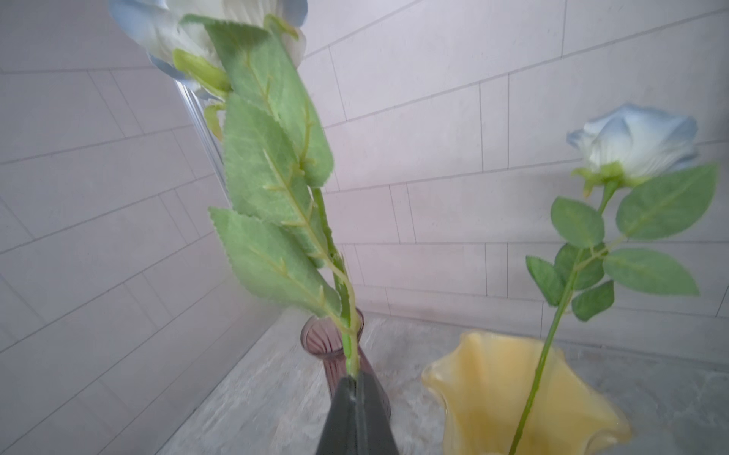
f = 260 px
Prompt: the depth at the surface at (52, 330)? Reply in plain English.
Response: I'd estimate 467 millimeters.

Prompt: Find the distance between the surface at (102, 233) and the camera. Reply in plain English.
Response: The depth is 524 millimeters.

Prompt: What's the distance to the surface at (526, 138) from the camera position? Reply in plain English.
Response: The camera is 392 millimeters from the surface at (526, 138).

Prompt: I need the depth offset of the surface at (653, 219) relative to the surface at (235, 251), please. Reply in plain English.
Response: That's about 113 millimeters.

Prompt: How distant is the surface at (102, 233) from the surface at (235, 251)? Reply in plain English.
Response: ~653 millimeters

Prompt: What is the distance between the camera and the surface at (336, 414)? Reply in plain English.
Response: Around 70 millimeters.

Prompt: Tell me the distance from the camera to the surface at (246, 66). Reply in plain English.
Response: Depth: 75 millimeters.

